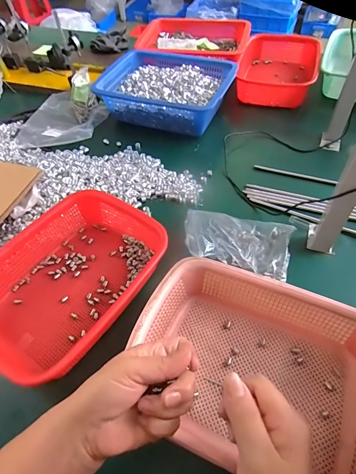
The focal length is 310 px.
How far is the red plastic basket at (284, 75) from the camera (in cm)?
90.2
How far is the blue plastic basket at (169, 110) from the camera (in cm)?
81.1
